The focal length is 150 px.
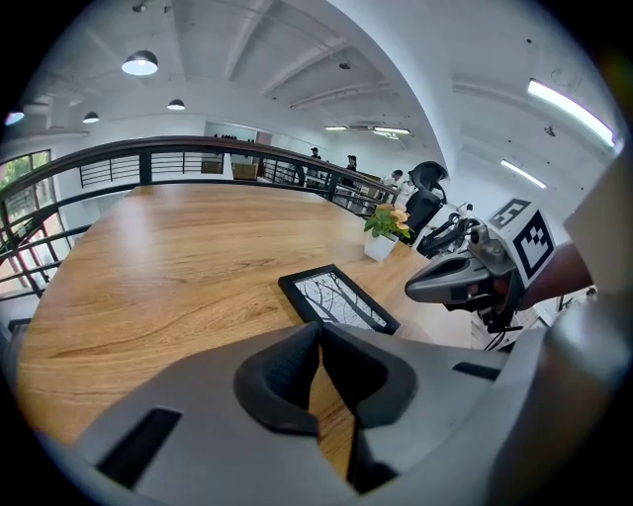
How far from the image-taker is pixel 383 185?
1.622m

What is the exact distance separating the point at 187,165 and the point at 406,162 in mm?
7046

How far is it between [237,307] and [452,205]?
5.496 metres

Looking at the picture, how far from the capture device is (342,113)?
3.811 metres

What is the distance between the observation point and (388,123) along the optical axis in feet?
11.049

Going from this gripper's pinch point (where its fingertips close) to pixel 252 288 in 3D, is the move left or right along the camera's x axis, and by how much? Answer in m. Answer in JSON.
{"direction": "left", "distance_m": 0.096}

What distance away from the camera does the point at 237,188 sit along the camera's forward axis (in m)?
0.615

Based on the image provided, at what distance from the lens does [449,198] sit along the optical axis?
3460 mm

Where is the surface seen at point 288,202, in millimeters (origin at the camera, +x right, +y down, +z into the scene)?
(-122, -210, 612)

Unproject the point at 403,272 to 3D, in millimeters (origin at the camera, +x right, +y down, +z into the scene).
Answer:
(225, 55, 357)

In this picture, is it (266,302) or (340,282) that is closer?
(266,302)

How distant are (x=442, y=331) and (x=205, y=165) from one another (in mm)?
6047

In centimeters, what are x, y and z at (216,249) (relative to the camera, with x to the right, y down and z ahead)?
(-17.7, -0.3, 23.3)

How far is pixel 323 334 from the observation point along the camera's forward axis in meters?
0.099

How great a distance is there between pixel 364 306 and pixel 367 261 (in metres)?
0.164

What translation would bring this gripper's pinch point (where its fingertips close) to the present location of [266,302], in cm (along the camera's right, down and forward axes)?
(-7.2, 1.3, 6.9)

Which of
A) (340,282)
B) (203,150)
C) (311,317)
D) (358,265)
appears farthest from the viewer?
(203,150)

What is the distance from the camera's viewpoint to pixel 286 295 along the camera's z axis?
19.5 cm

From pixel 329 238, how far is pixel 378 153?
17.735 ft

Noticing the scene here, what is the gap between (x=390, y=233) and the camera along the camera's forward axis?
1.099ft

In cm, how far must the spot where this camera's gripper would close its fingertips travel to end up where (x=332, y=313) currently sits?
8.0

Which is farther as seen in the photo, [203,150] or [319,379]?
[203,150]

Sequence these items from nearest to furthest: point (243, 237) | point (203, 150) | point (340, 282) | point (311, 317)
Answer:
1. point (311, 317)
2. point (340, 282)
3. point (243, 237)
4. point (203, 150)

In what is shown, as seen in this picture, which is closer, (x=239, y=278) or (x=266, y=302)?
(x=266, y=302)

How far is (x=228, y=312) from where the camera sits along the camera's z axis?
15.0cm

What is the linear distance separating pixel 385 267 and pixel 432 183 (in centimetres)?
70.6

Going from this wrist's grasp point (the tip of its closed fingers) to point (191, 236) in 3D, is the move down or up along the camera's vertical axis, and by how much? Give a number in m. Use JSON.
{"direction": "up", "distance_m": 0.082}
